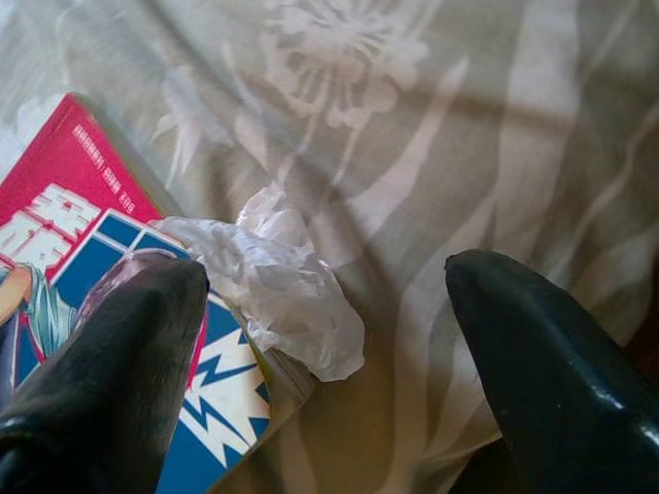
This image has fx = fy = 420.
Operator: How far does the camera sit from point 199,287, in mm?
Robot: about 96 millimeters
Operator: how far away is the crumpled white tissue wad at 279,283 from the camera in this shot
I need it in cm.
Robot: about 12.8 centimeters
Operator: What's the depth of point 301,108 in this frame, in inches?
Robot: about 5.7 inches
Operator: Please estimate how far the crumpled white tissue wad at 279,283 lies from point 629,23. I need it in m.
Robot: about 0.130 meters
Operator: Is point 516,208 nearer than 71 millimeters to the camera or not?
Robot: no
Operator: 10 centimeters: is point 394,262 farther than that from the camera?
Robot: yes
